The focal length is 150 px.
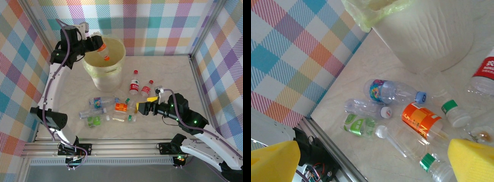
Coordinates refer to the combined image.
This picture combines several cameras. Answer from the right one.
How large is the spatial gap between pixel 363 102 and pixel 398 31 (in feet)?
0.835

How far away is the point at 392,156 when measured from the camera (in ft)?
1.242

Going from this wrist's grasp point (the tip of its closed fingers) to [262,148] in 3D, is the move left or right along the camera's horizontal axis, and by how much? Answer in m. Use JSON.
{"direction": "left", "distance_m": 0.058}

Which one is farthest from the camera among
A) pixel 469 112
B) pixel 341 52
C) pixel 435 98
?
pixel 341 52

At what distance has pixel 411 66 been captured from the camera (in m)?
0.423

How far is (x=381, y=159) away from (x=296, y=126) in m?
0.553

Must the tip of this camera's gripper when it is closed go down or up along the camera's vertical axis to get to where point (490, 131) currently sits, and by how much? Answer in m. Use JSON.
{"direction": "down", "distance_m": 0.035}

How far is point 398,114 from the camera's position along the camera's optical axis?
434mm

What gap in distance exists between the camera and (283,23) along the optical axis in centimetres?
62.5

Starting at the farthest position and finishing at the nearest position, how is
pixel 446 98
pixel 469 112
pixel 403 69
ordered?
pixel 403 69 > pixel 446 98 > pixel 469 112

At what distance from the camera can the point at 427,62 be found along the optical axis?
388 mm

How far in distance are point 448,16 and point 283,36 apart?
634 mm

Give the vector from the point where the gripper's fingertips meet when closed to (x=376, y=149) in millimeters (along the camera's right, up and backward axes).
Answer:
(15, -127, -323)

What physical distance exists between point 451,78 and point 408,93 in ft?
0.399

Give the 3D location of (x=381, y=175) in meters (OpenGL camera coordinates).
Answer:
(0.026, -0.209, -0.370)

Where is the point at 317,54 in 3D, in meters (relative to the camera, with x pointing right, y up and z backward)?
(-0.266, 0.186, -0.745)

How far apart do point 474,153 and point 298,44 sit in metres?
0.758

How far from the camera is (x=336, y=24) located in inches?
30.28

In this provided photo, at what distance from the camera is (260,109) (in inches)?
25.25

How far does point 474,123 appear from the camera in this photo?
0.967 feet

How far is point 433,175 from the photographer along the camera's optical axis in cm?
26.6

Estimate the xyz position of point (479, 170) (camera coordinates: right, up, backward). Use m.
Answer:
(0.050, -0.036, -0.068)

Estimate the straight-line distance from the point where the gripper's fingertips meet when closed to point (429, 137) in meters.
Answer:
0.254

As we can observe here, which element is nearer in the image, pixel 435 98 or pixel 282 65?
pixel 435 98

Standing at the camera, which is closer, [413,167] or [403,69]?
[413,167]

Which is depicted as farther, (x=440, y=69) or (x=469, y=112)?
(x=440, y=69)

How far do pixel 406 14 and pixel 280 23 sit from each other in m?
0.578
